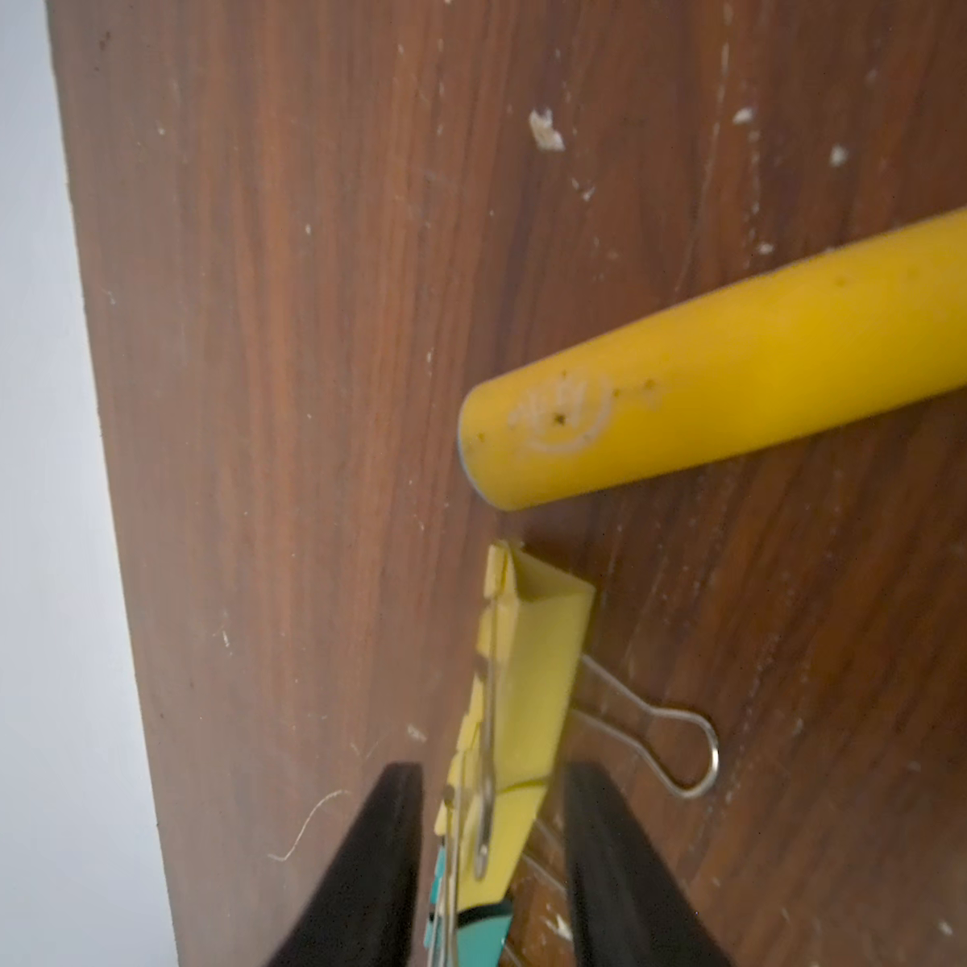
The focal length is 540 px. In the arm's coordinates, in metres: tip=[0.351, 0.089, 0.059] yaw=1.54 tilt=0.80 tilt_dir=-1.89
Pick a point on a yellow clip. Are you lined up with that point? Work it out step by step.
Yellow clip: pixel (505, 823)
Where the gripper would land, going straight down: (602, 687)
Error right in the image ~ -0.017 m
Error up in the image ~ -0.040 m
Image right, in the arm's axes = (cos(yaw), sin(yaw)) = (cos(1.54), sin(1.54)) = (0.031, 1.000)
Image up, in the arm's axes = (-sin(yaw), cos(yaw)) = (-1.000, 0.031)
Move = error right * image right + error up * image up = -0.017 * (0.031, 1.000) + (-0.040) * (-1.000, 0.031) = (0.039, -0.018) m
New position = tip + move = (0.351, 0.089) + (0.039, -0.018) = (0.390, 0.071) m
Length of the move = sqrt(0.039**2 + (-0.018)**2) = 0.043 m
Lined up (within 0.02 m)? 0.043 >= 0.02, so no
